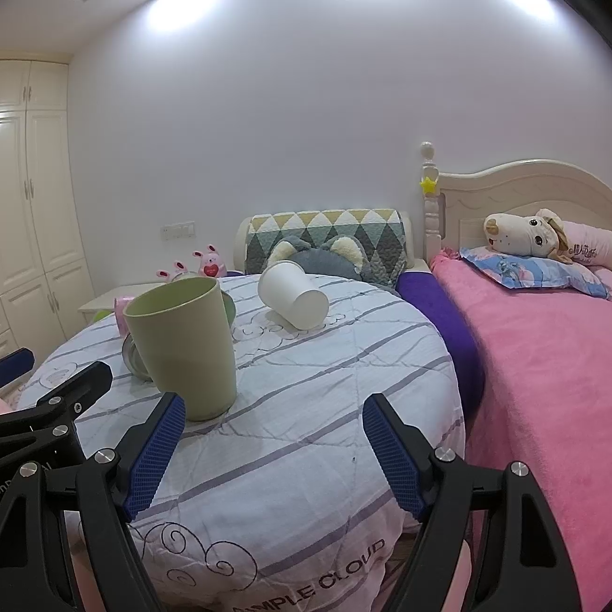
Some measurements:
more remote of the pale green cup near <179, 328> and the white paper cup near <286, 290> - The white paper cup.
width (the white paper cup near <286, 290>) - 56 mm.
d(the white paper cup near <286, 290>, the pale green cup near <179, 328>) - 183 mm.
